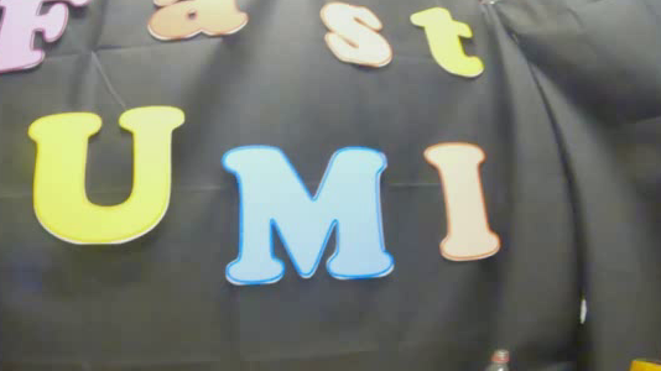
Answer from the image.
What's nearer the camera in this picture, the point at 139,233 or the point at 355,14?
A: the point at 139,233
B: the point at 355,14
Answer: A
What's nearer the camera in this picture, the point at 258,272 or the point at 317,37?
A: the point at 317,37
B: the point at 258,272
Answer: B
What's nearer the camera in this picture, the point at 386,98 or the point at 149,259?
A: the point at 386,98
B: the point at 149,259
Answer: B
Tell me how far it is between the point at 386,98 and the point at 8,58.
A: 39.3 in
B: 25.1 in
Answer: A
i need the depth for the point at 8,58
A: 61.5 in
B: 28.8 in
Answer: B
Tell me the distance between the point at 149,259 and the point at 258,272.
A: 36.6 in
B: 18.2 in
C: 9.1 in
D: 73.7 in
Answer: C
